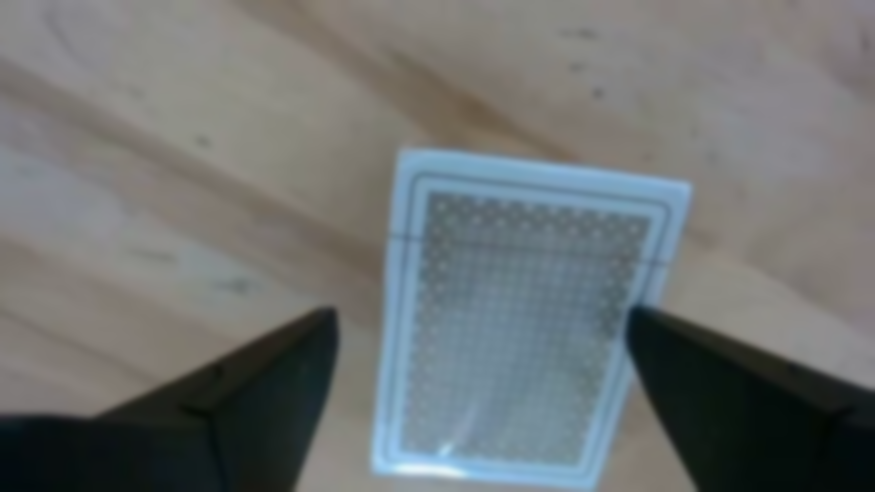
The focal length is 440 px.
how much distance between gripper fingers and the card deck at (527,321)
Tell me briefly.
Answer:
About 11mm straight-line.
